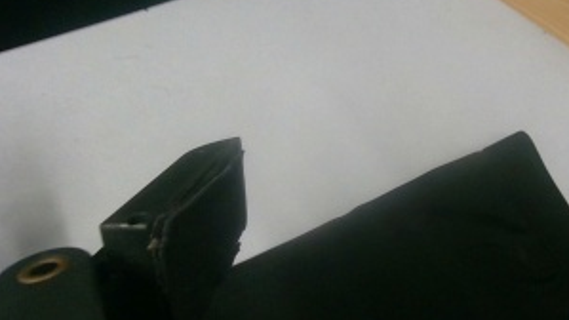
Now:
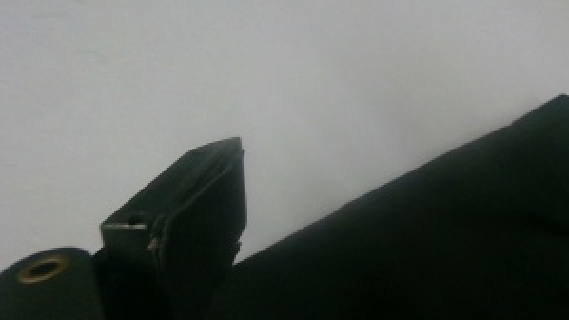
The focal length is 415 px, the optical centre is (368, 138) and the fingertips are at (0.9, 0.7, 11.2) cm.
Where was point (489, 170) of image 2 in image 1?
[462, 184]
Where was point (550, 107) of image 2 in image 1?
[511, 140]
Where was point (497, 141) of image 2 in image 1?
[472, 162]
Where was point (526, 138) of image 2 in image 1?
[495, 160]
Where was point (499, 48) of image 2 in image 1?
[476, 92]
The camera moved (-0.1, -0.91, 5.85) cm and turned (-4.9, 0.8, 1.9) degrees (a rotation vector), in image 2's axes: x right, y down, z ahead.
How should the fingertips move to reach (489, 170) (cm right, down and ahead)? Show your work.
In image 1: (462, 184)
Lens distortion: small
With the camera's turn undone = (462, 184) rotated by (4.9, -0.8, -1.9) degrees = (456, 145)
Disparity in x = 456 - 489 = -33 px
Pixels from centre = 456 - 368 = 88 px
Depth = (focal length * move right - pixels from centre * move ahead) / disparity = (415 * (-0.1) - 88 * 5.85) / (-33) = (-41.5 - 514.8) / (-33) = -556.3 / (-33) = 16.9 cm
Right of the camera = (x - centre x) * depth / focal length = (489 - 368) * 16.9 / 415 = 4.9 cm
Down from the camera = (y - centre y) * depth / focal length = (170 - 138) * 16.9 / 415 = 1.3 cm
From the fingertips = (right, down, depth) - fingertips = (4.9, 1.3, 16.9) - (0.9, 0.7, 11.2) = (4.0, 0.6, 5.7) cm
Between the fingers? no
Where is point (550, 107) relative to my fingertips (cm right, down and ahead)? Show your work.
In image 1: (511, 140)
Lens distortion: small
With the camera's turn undone = (511, 140) rotated by (4.9, -0.8, -1.9) degrees = (504, 100)
Disparity in x = 504 - 550 = -46 px
Pixels from centre = 504 - 368 = 136 px
Depth = (focal length * move right - pixels from centre * move ahead) / disparity = (415 * (-0.1) - 136 * 5.85) / (-46) = (-41.5 - 795.6) / (-46) = -837.1 / (-46) = 18.2 cm
Right of the camera = (x - centre x) * depth / focal length = (550 - 368) * 18.2 / 415 = 8.0 cm
Down from the camera = (y - centre y) * depth / focal length = (107 - 138) * 18.2 / 415 = -1.4 cm
From the fingertips = (right, down, depth) - fingertips = (8.0, -1.4, 18.2) - (0.9, 0.7, 11.2) = (7.1, -2.1, 7.0) cm
Between the fingers? no
